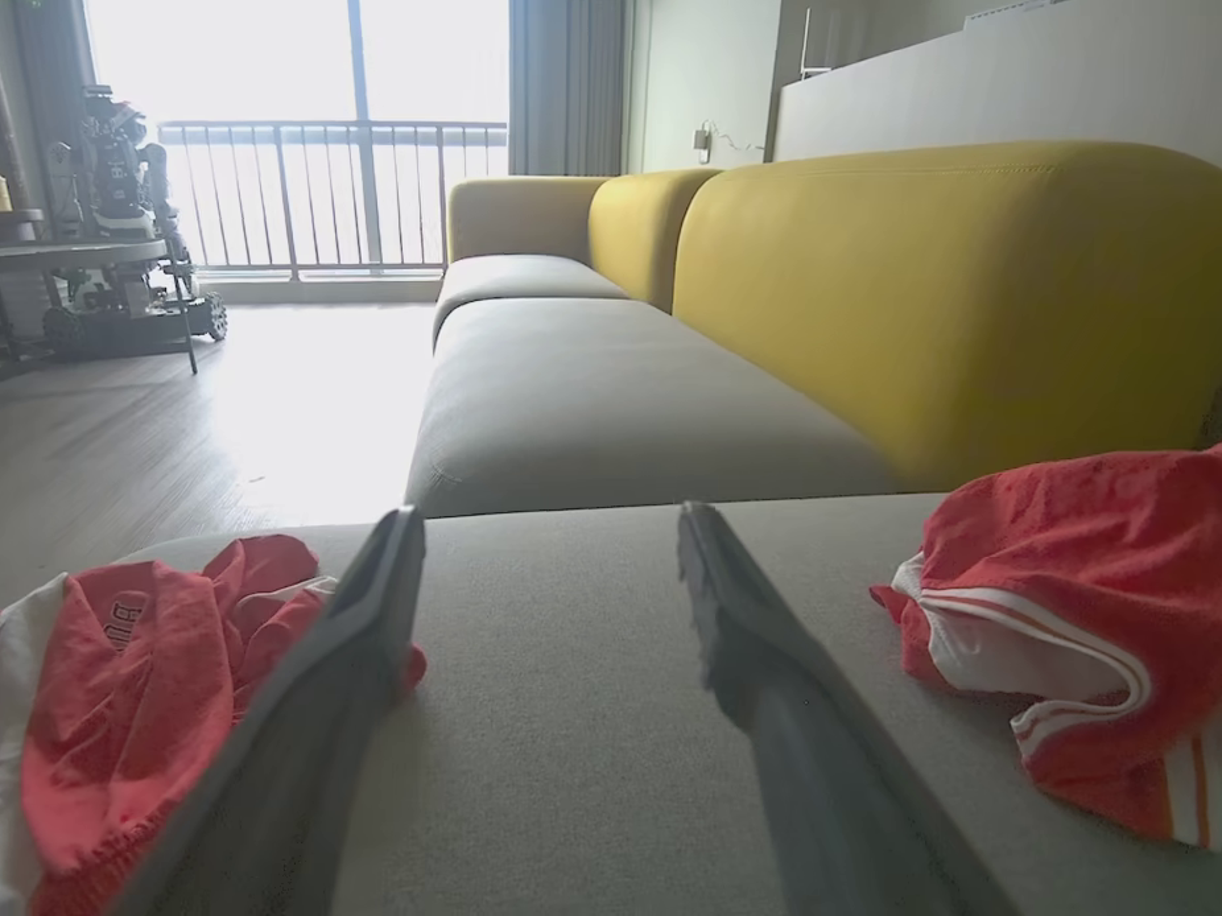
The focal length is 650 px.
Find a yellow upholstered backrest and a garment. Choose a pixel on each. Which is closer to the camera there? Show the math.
Yellow upholstered backrest: pixel (989, 291), depth ≈ 66.4 cm
Garment: pixel (1101, 590), depth ≈ 25.6 cm
Depths: 25.6 < 66.4
Closer: garment
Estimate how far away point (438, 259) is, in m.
3.709
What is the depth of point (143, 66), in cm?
319.2
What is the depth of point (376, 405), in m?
1.959
